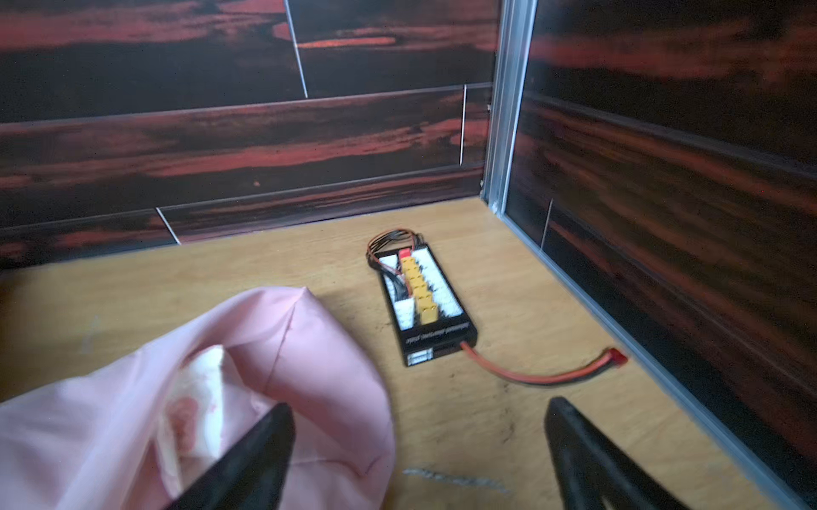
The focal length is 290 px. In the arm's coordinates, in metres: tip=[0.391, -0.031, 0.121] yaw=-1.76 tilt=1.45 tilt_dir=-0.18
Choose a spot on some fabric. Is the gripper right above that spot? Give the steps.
Fabric: pixel (78, 429)
Going straight down, the gripper lands: below the picture
Error right in the picture ≈ -0.182 m
Error up in the picture ≈ 0.029 m
Picture right, in the arm's axes = (cos(yaw), sin(yaw)) = (cos(-1.76), sin(-1.76)) = (-0.188, -0.982)
Picture up, in the arm's axes = (-sin(yaw), cos(yaw)) = (0.982, -0.188)
Move = error right × picture right + error up × picture up = -0.182 × (-0.188, -0.982) + 0.029 × (0.982, -0.188) = (0.063, 0.173) m
New position = tip + move = (0.391, -0.031) + (0.063, 0.173) = (0.454, 0.142) m
Distance to move = √(0.063² + 0.173²) = 0.184 m
Lined up (within 0.02 m)? 0.184 ≥ 0.02, so no
